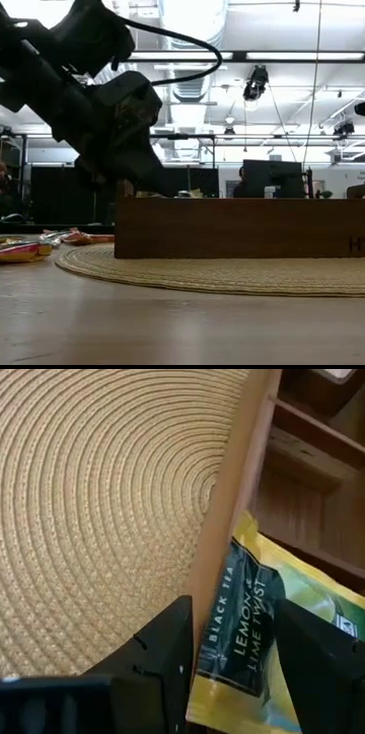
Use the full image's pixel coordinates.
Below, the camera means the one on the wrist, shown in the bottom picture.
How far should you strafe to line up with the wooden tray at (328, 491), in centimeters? right by 6.3
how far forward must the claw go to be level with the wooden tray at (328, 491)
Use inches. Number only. 4.2
